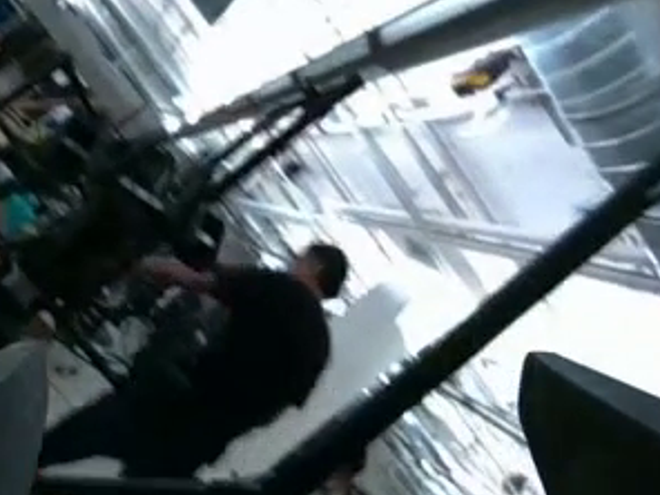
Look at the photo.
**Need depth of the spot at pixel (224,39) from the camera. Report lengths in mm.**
4818 mm

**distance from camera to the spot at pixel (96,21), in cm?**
462.6 cm

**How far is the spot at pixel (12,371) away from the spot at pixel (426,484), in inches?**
189.7 in

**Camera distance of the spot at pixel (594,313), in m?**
3.686 m

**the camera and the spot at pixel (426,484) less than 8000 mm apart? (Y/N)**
Y

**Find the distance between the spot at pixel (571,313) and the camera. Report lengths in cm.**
384.1 cm

